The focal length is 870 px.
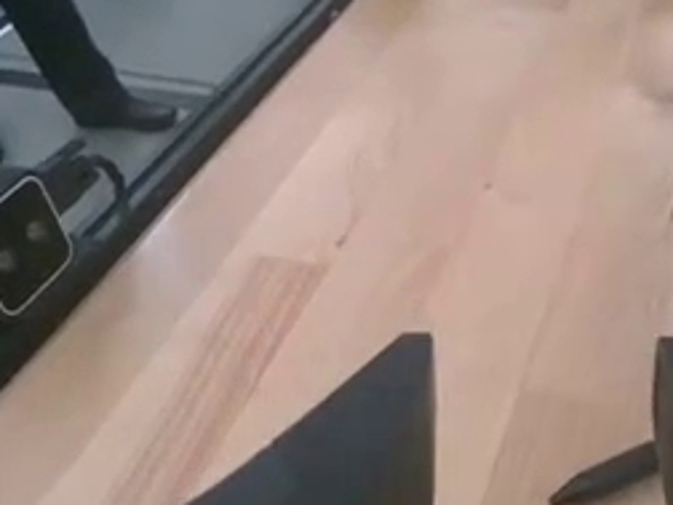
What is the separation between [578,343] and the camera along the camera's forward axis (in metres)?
0.315

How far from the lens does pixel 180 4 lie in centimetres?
266.8

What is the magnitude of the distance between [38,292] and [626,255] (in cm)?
23.7

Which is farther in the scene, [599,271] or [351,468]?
[599,271]

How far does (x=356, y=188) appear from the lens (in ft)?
1.339

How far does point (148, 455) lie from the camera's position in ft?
0.998

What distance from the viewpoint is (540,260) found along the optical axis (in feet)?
1.159

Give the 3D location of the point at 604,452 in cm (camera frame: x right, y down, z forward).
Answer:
(8.9, 6.6, 27.6)

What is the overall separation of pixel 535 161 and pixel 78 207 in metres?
0.207

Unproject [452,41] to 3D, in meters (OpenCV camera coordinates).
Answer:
(0.071, -0.126, 0.513)

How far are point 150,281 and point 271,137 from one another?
0.374ft

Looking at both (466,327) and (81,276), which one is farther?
(81,276)

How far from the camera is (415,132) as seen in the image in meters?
0.441

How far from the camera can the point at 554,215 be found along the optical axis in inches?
14.79

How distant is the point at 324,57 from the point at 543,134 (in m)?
0.152

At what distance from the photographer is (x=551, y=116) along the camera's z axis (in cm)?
43.8

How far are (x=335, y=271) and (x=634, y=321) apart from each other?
124 millimetres

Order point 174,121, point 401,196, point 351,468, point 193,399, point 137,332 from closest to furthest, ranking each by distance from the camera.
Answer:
point 351,468 < point 193,399 < point 137,332 < point 401,196 < point 174,121

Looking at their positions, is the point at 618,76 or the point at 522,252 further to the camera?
the point at 618,76

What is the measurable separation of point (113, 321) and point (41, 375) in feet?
0.108

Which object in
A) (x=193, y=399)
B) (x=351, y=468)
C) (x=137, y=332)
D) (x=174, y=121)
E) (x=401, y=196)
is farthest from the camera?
(x=174, y=121)

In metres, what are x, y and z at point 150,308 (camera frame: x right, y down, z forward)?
(-0.072, 0.022, 0.361)

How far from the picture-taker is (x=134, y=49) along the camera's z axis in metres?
2.449
